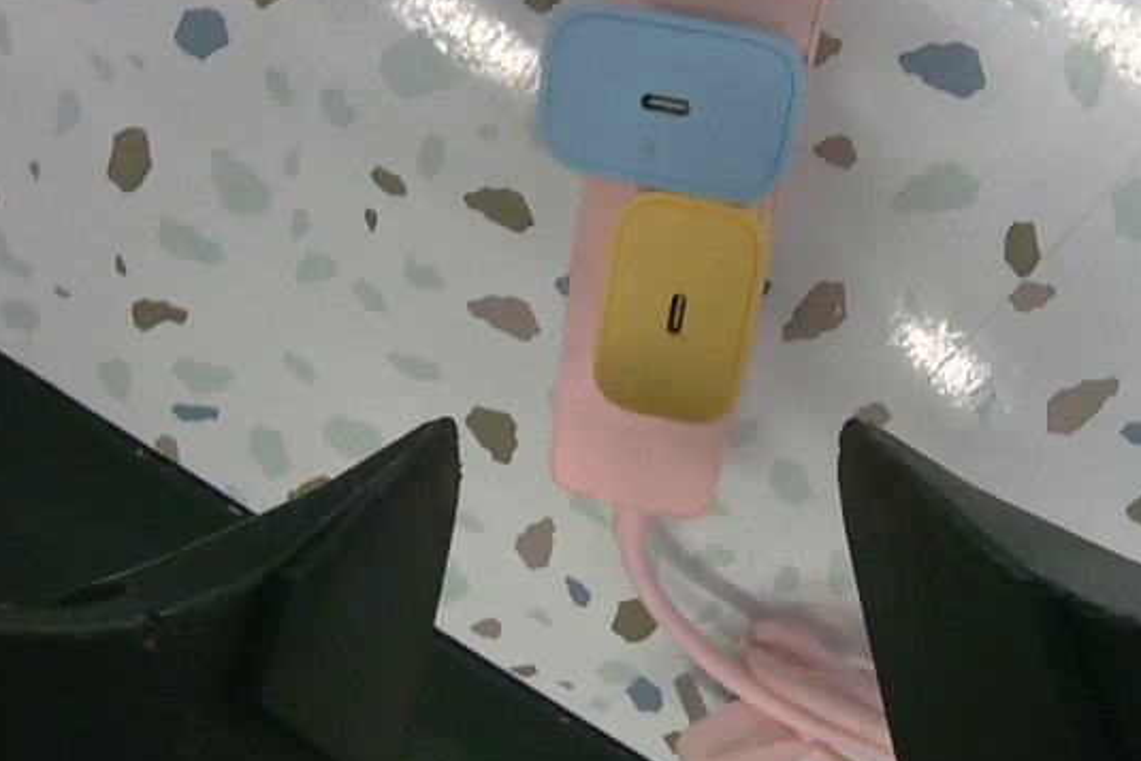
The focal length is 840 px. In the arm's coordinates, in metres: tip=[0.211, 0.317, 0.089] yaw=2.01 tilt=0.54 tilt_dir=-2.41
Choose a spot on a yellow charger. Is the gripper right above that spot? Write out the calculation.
Yellow charger: at (685, 308)
Spot straight below the gripper: (655, 420)
Error right in the image ≈ 0.005 m
Error up in the image ≈ 0.023 m
Image right, in the arm's axes = (cos(yaw), sin(yaw)) = (cos(2.01), sin(2.01)) = (-0.425, 0.905)
Image up, in the arm's axes = (-sin(yaw), cos(yaw)) = (-0.905, -0.425)
Move = error right × image right + error up × image up = 0.005 × (-0.425, 0.905) + 0.023 × (-0.905, -0.425) = (-0.023, -0.005) m
New position = tip + move = (0.211, 0.317) + (-0.023, -0.005) = (0.188, 0.312) m
Distance to move = √((-0.023)² + (-0.005)²) = 0.024 m
Lined up (within 0.02 m)? 0.024 ≥ 0.02, so no
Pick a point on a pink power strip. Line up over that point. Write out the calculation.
Pink power strip: at (649, 457)
Spot straight below the gripper: (655, 420)
Error right in the image ≈ -0.009 m
Error up in the image ≈ -0.032 m
Image right, in the arm's axes = (cos(yaw), sin(yaw)) = (cos(2.01), sin(2.01)) = (-0.425, 0.905)
Image up, in the arm's axes = (-sin(yaw), cos(yaw)) = (-0.905, -0.425)
Move = error right × image right + error up × image up = -0.009 × (-0.425, 0.905) + (-0.032) × (-0.905, -0.425) = (0.033, 0.005) m
New position = tip + move = (0.211, 0.317) + (0.033, 0.005) = (0.244, 0.322) m
Distance to move = √(0.033² + 0.005²) = 0.033 m
Lined up already (within 0.02 m)? 0.033 ≥ 0.02, so no
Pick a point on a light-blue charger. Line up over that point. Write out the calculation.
Light-blue charger: at (670, 105)
Spot straight below the gripper: (655, 420)
Error right in the image ≈ 0.003 m
Error up in the image ≈ 0.057 m
Image right, in the arm's axes = (cos(yaw), sin(yaw)) = (cos(2.01), sin(2.01)) = (-0.425, 0.905)
Image up, in the arm's axes = (-sin(yaw), cos(yaw)) = (-0.905, -0.425)
Move = error right × image right + error up × image up = 0.003 × (-0.425, 0.905) + 0.057 × (-0.905, -0.425) = (-0.053, -0.022) m
New position = tip + move = (0.211, 0.317) + (-0.053, -0.022) = (0.158, 0.295) m
Distance to move = √((-0.053)² + (-0.022)²) = 0.057 m
Lined up already (within 0.02 m)? 0.057 ≥ 0.02, so no
